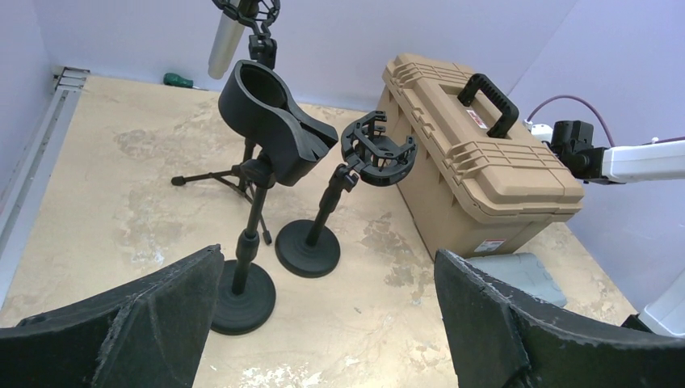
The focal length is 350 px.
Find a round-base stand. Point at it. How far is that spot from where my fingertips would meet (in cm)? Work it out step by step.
Where the fingertips would meet: at (329, 254), depth ≈ 14.8 cm
Round-base stand: at (310, 260), depth ≈ 55.6 cm
Ahead = object depth − fingertip depth = 55.6 − 14.8 = 40.8 cm
Right of the fingertips ≈ -5.2 cm
Down from the fingertips ≈ 7.7 cm
Distance = √(ahead² + right² + down²) = √(40.8² + (-5.2)² + 7.7²) = 41.8 cm
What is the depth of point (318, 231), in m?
0.546
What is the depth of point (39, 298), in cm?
40.8
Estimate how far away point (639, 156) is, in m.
0.566
